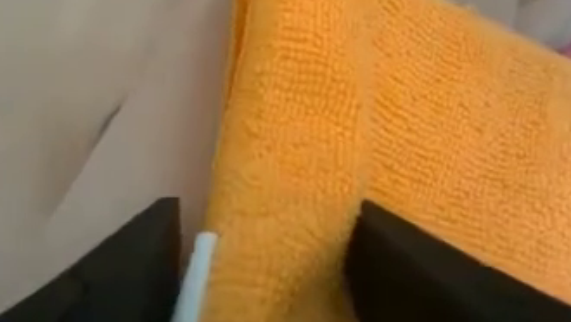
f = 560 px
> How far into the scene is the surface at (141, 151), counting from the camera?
10.2cm.
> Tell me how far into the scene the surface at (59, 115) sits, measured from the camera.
9.7cm.
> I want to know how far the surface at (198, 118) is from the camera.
11.1cm.
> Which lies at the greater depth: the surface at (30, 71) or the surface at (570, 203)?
The surface at (570, 203).
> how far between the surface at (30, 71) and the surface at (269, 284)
5.7cm.
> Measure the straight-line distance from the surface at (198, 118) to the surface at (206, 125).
0.2cm.
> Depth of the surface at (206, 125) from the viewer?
11.1cm.
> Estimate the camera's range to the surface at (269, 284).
9.6cm.
